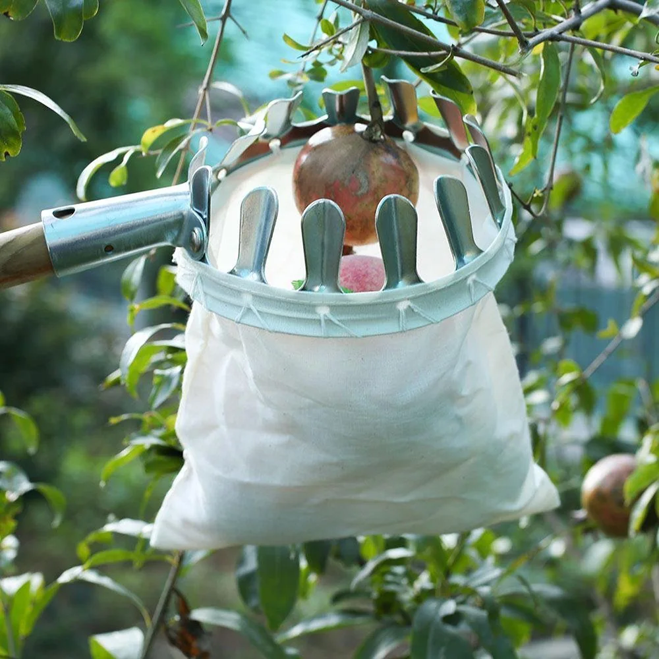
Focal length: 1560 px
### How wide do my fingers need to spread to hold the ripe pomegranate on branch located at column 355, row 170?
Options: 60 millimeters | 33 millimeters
60 millimeters

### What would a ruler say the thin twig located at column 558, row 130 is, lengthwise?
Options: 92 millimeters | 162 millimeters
92 millimeters

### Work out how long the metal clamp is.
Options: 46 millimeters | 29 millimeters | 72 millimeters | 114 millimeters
72 millimeters

